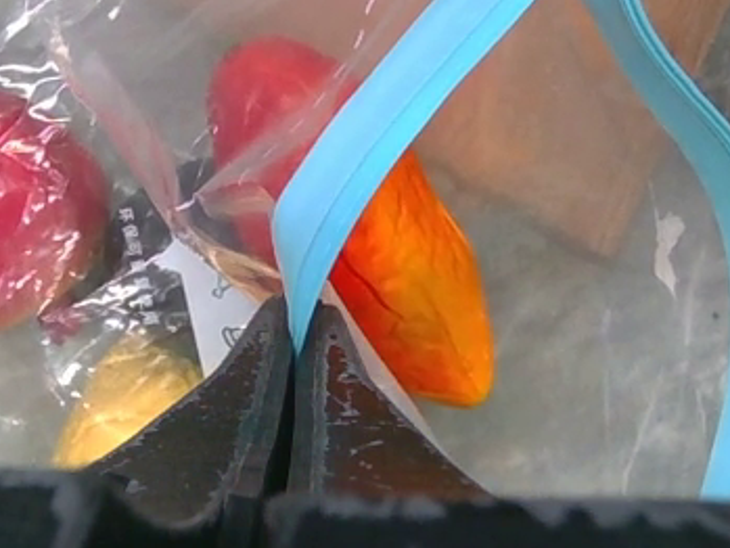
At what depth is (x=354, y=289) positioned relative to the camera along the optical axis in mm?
227

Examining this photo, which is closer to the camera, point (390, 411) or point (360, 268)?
point (390, 411)

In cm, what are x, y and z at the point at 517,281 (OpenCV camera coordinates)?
(6.0, 0.2, 35.7)

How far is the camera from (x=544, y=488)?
1.169ft

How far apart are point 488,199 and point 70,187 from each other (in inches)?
6.35

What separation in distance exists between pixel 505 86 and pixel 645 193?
0.251 ft

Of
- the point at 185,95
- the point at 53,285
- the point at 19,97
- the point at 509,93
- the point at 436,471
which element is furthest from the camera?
the point at 509,93

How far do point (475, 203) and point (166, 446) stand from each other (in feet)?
0.913

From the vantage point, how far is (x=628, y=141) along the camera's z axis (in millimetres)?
356

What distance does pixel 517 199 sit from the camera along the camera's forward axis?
1.128ft

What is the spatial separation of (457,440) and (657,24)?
0.604 ft

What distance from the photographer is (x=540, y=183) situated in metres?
0.346

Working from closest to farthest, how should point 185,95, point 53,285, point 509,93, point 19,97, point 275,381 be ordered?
point 275,381 < point 53,285 < point 19,97 < point 185,95 < point 509,93

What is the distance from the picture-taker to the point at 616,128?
355mm

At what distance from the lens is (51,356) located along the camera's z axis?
0.296 meters

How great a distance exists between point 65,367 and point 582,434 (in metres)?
0.197

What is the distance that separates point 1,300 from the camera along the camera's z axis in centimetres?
26.2

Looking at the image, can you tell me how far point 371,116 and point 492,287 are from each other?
23.0 cm

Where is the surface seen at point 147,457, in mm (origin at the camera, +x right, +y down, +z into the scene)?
(-20, 17, 84)

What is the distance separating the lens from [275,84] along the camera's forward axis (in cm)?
23.1

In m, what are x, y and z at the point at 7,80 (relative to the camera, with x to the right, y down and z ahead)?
(-0.125, -0.068, 0.309)

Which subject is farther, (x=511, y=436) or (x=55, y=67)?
(x=511, y=436)

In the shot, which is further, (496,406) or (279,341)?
(496,406)
